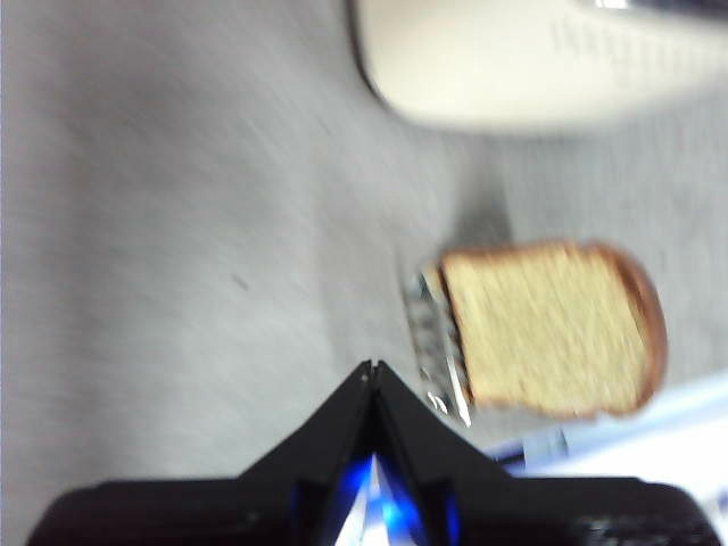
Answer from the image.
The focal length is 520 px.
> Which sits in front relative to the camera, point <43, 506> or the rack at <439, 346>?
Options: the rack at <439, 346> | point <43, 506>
point <43, 506>
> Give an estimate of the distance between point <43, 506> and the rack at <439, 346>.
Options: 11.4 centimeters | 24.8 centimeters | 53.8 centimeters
24.8 centimeters
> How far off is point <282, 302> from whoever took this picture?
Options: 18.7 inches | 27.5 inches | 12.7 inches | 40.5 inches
12.7 inches
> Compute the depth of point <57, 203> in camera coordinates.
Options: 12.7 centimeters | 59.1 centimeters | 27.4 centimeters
27.4 centimeters
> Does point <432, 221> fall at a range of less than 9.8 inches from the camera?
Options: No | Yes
No
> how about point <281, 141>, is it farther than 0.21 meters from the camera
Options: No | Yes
Yes
